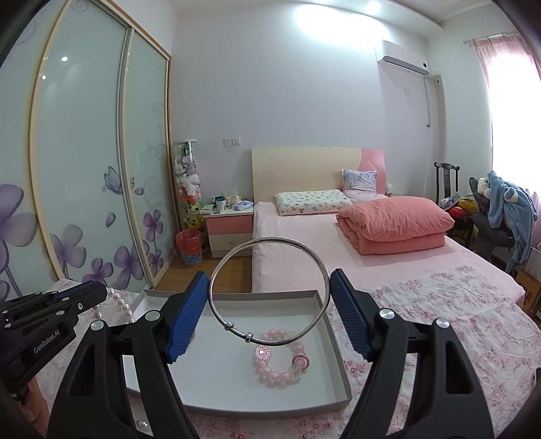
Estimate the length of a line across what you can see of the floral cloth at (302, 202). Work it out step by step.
Real size ≈ 65.7 cm
Endpoints: (277, 204), (350, 200)
Size in pixels = √((350 − 277)² + (204 − 200)²) = 73 px
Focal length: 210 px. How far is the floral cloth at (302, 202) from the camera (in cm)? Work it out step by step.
Distance from the camera = focal length × real size / size in pixels = 210 × 65.7 / 73 = 189.0 cm
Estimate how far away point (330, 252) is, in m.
1.14
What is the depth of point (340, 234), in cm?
134.4
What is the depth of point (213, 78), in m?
1.80
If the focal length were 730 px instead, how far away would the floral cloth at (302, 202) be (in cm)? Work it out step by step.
Distance from the camera = focal length × real size / size in pixels = 730 × 65.7 / 73 = 657.0 cm
